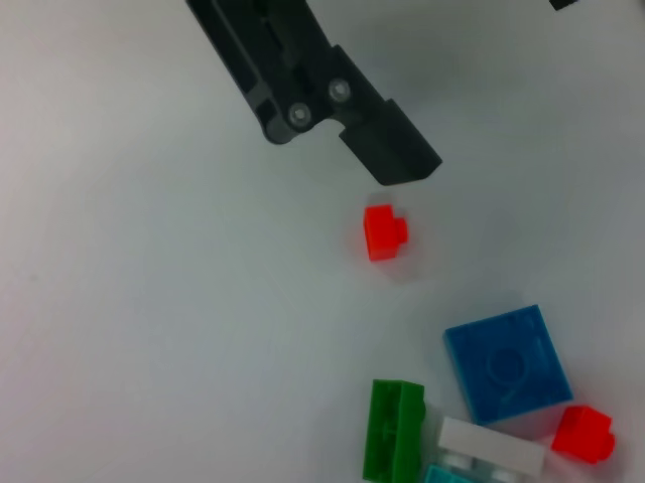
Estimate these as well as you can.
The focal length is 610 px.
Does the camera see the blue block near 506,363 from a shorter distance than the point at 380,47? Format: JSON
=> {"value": true}
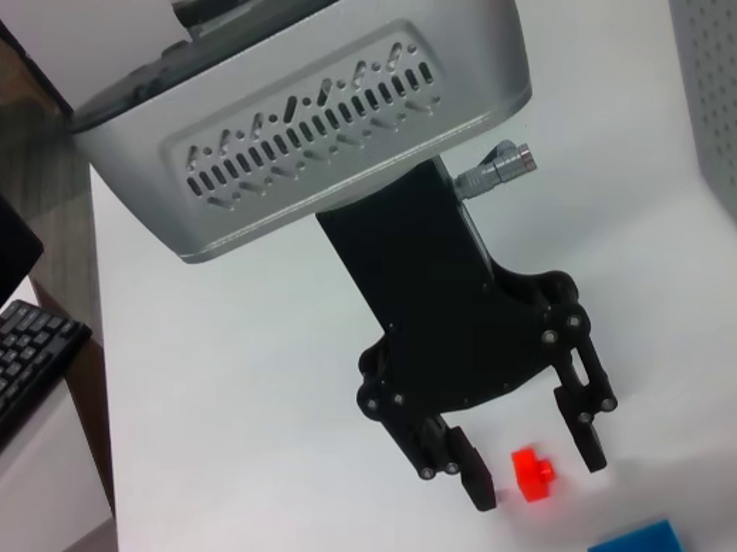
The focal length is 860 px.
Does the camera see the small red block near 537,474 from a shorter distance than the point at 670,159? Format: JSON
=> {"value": true}
